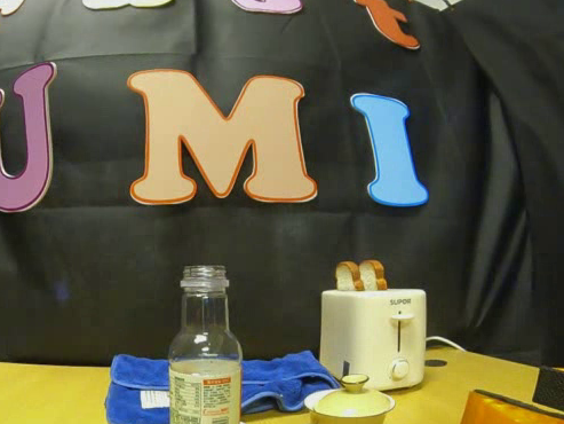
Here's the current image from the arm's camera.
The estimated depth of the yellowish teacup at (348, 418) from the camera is 27.1 cm.
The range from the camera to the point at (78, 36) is 64.2 cm.
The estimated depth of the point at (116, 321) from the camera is 58.4 cm.
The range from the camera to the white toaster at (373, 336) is 48.9 cm.
